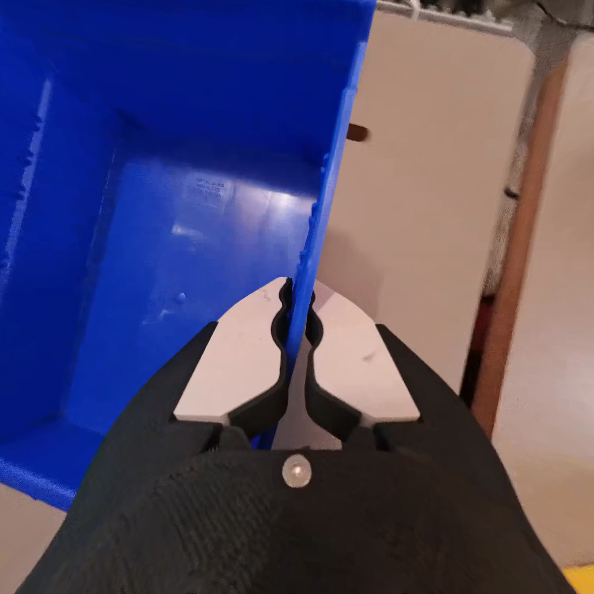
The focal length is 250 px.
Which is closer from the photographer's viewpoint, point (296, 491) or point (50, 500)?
point (296, 491)

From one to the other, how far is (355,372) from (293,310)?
0.05 meters

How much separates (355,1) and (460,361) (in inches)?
10.40

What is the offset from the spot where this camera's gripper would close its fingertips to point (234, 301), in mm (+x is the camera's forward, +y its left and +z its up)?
(64, 53, -11)

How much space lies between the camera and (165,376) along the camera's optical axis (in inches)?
2.90

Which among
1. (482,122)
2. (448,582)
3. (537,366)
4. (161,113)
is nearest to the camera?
(448,582)

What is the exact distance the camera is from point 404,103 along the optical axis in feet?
0.93

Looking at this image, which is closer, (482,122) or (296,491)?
(296,491)

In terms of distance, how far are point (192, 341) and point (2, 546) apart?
34.7 centimetres

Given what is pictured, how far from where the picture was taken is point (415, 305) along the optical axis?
0.25 metres

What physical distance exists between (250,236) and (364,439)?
0.18 m

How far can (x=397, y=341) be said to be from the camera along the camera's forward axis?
3.43 inches

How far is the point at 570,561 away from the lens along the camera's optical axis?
0.650ft

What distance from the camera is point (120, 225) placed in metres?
0.22

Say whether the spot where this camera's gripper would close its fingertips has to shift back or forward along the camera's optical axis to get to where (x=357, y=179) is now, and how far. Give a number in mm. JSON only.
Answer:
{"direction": "forward", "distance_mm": 126}

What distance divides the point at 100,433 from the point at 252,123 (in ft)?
0.90

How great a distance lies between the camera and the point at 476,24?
1.08 meters

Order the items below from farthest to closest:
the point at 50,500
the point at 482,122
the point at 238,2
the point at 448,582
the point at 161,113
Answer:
the point at 482,122
the point at 161,113
the point at 50,500
the point at 238,2
the point at 448,582

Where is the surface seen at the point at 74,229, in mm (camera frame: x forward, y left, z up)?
(202, 181, 55)

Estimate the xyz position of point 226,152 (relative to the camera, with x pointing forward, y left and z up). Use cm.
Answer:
(21.6, 6.1, 12.5)

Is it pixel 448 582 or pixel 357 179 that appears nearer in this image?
pixel 448 582

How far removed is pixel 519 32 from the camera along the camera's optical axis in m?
1.09

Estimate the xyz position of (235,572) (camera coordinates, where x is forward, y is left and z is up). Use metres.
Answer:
(0.038, 0.009, -0.042)

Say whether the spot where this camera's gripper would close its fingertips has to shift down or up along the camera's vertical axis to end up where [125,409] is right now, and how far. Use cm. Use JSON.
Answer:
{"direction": "down", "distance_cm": 3.7}

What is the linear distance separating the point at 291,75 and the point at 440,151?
207mm

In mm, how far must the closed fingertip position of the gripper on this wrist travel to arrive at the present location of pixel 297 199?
96

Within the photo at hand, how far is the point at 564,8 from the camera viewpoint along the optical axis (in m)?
1.10
